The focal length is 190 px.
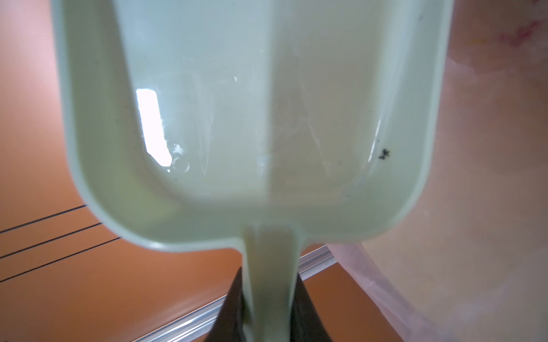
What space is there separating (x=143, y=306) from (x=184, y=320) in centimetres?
12.6

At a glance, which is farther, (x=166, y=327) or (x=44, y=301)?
(x=166, y=327)

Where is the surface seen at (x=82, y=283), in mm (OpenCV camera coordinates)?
(-314, 185, 325)

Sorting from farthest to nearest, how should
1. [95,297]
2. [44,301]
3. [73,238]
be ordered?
[95,297] > [44,301] > [73,238]

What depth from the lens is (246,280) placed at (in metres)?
0.073

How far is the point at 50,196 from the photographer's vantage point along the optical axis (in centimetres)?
25.2

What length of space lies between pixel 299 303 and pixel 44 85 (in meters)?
0.316

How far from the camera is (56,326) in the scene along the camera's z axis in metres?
0.348

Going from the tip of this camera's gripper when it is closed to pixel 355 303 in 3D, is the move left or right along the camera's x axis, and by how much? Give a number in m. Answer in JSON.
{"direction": "right", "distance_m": 0.238}

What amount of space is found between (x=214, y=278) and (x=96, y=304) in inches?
8.71

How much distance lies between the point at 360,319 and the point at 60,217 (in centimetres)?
64.5

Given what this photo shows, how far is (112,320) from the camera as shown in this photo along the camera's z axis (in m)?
0.400

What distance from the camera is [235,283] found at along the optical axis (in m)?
0.083

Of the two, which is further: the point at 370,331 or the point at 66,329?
the point at 370,331

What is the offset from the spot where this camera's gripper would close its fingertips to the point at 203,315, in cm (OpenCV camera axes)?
(-16.6, 31.2, 40.9)

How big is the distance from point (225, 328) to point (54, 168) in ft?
1.025

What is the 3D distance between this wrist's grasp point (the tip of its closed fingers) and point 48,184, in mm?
320

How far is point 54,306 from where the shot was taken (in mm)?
324

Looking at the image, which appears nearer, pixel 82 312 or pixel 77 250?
pixel 77 250

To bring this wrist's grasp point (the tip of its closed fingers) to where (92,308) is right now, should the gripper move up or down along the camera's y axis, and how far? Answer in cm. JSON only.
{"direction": "down", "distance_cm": 20.0}

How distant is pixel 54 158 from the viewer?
236 millimetres

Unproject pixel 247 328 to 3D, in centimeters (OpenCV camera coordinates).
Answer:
(-0.8, 5.6, 7.2)

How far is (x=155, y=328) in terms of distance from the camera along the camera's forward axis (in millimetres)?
480

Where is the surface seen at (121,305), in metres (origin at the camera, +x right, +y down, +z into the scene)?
(-0.297, 0.262, 0.388)

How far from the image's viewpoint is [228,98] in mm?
74

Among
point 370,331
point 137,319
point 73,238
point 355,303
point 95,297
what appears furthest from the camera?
point 355,303
